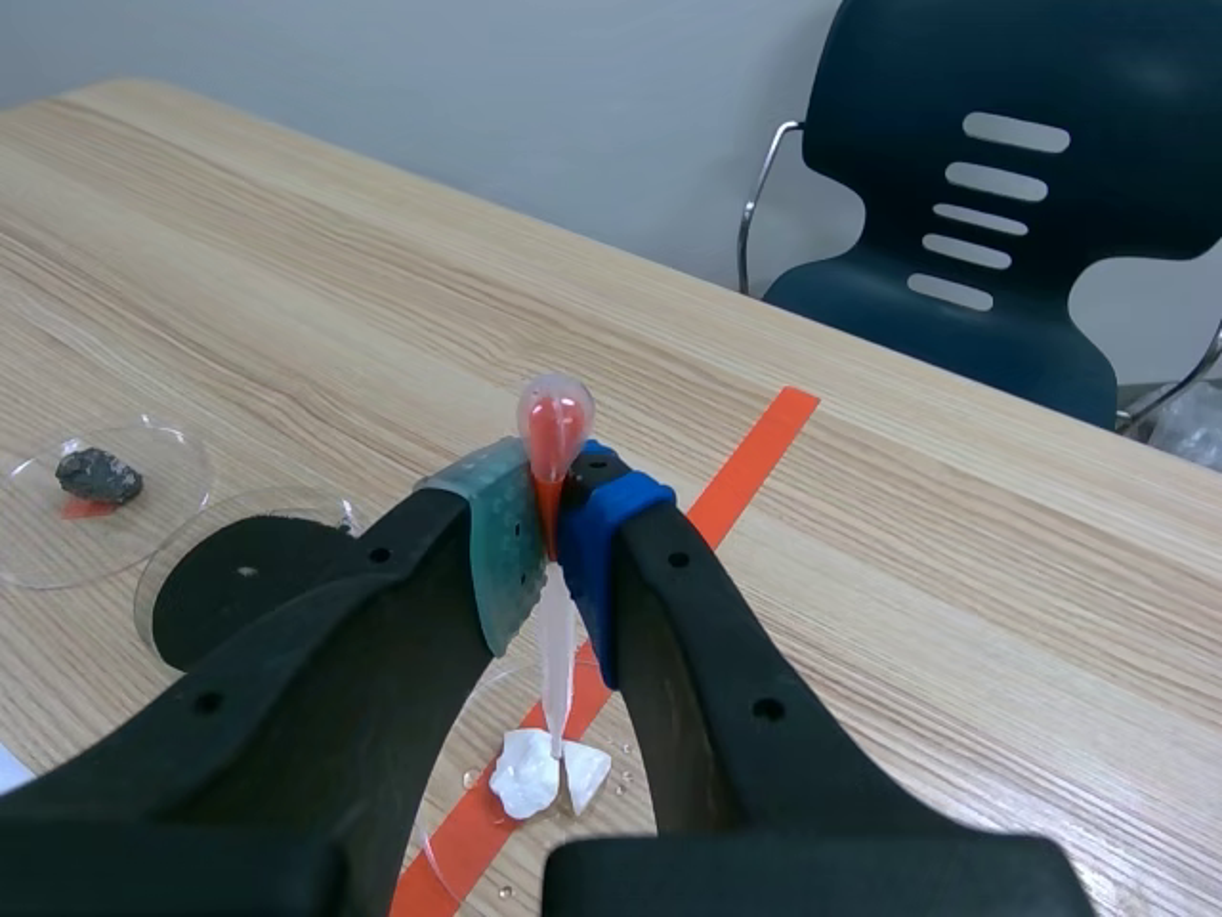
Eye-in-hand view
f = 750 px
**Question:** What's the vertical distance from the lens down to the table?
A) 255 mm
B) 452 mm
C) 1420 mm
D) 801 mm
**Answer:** A)

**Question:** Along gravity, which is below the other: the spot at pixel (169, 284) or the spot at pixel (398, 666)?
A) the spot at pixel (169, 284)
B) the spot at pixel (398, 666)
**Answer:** A)

